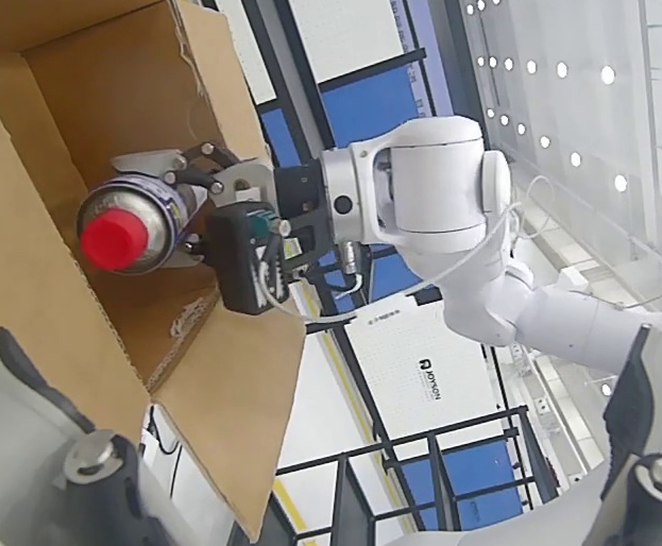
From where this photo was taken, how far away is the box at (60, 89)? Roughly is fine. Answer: 20 inches
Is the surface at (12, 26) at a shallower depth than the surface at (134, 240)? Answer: no
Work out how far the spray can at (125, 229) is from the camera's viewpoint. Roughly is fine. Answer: 13 inches
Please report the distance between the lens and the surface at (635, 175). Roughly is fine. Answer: 213 inches
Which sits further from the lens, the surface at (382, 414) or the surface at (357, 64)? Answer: the surface at (382, 414)
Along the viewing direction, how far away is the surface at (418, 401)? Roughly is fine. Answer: 143 inches
